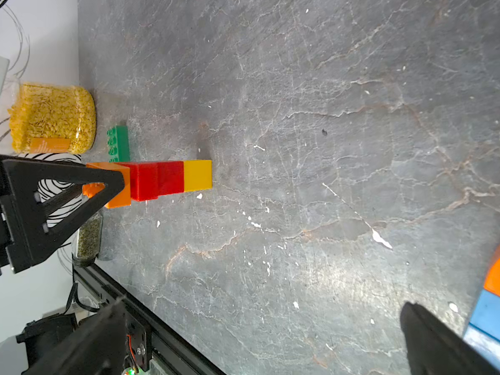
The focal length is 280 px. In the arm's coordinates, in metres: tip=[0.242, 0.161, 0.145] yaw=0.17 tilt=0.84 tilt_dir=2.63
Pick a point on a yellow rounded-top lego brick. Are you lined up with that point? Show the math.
Yellow rounded-top lego brick: at (195, 168)
Where the gripper would land if lowered vertically: (396, 240)
Offset right in the image ≈ -0.203 m
Offset up in the image ≈ 0.045 m
Image right, in the arm's axes = (cos(yaw), sin(yaw)) = (cos(0.17), sin(0.17)) = (0.986, 0.169)
Image up, in the arm's axes = (-sin(yaw), cos(yaw)) = (-0.169, 0.986)
Move = offset right · image right + offset up · image up = -0.203 · (0.986, 0.169) + 0.045 · (-0.169, 0.986) = (-0.208, 0.010) m
Target = tip + move = (0.242, 0.161) + (-0.208, 0.010) = (0.034, 0.171) m
Distance to move = √((-0.208)² + 0.010²) = 0.208 m
Lined up (within 0.02 m)? 0.208 ≥ 0.02, so no
